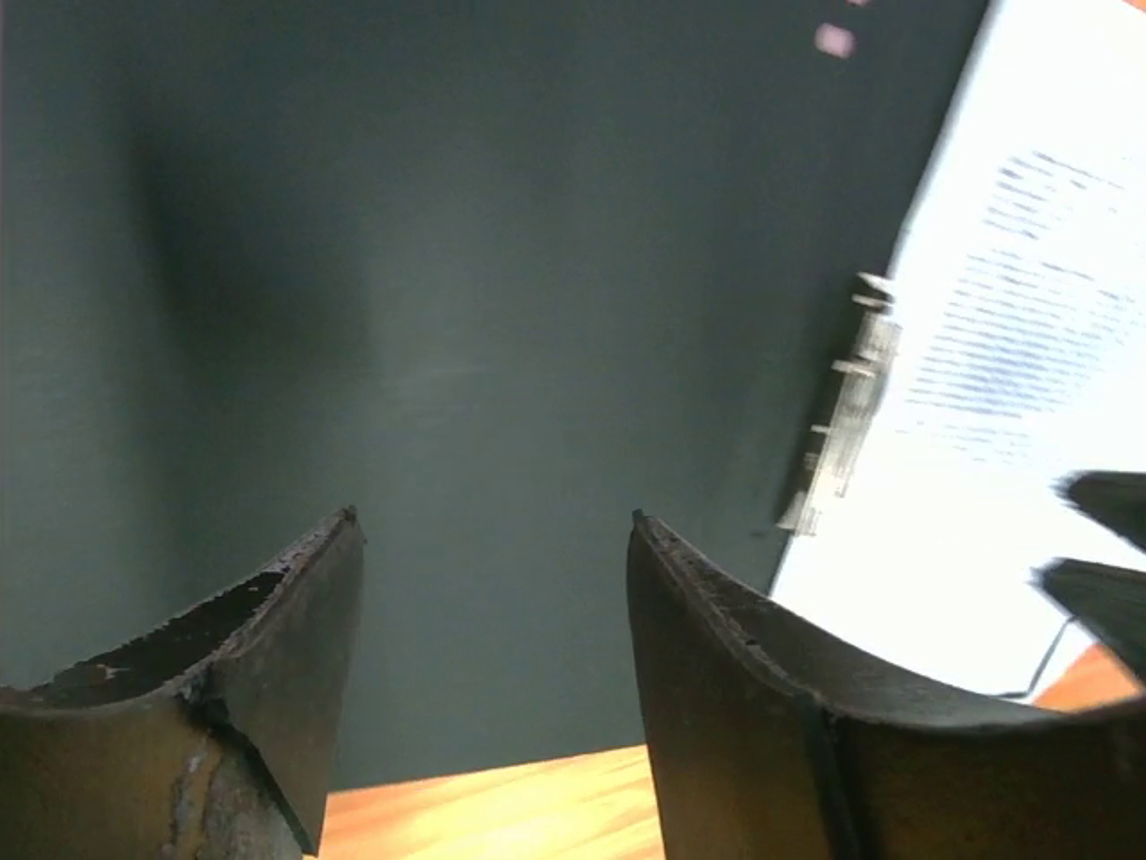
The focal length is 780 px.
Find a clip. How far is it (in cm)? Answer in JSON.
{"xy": [858, 371], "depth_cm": 28.7}
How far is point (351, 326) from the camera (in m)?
0.21
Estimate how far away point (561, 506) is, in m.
0.26
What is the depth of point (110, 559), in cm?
21.5
